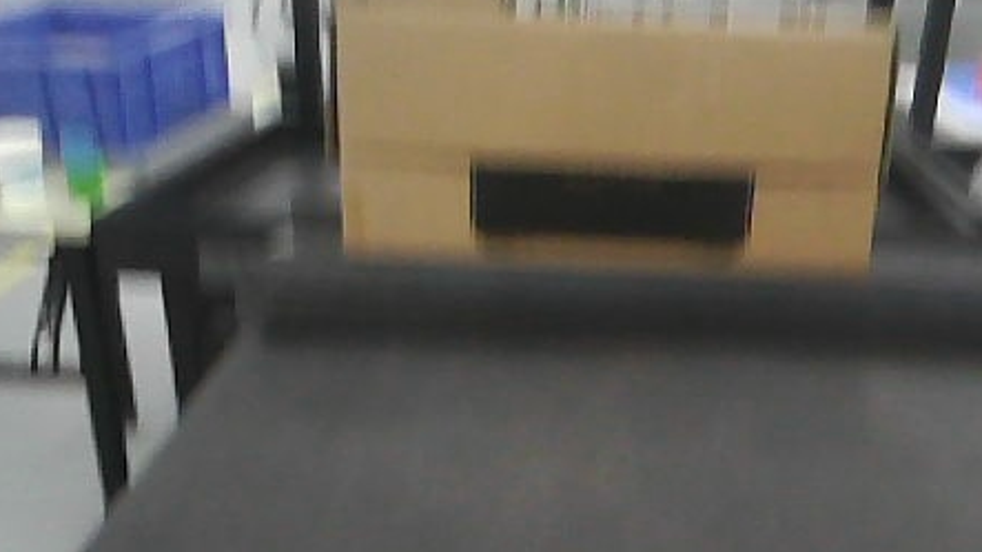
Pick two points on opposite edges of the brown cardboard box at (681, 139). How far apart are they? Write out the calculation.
Real size: about 46.0 cm
Edge pixels: (342, 126), (880, 147)
Apparent size = sqrt((880 - 342)^2 + (147 - 126)^2) = 538 px
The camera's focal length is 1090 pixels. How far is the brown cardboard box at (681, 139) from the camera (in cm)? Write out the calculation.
Distance from the camera = focal length * real size / apparent size = 1090 * 46.0 / 538 = 93.2 cm
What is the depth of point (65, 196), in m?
1.474
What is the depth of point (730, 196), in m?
0.962
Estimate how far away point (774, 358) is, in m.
0.970
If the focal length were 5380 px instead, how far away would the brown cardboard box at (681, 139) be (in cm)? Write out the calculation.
Distance from the camera = focal length * real size / apparent size = 5380 * 46.0 / 538 = 460.0 cm
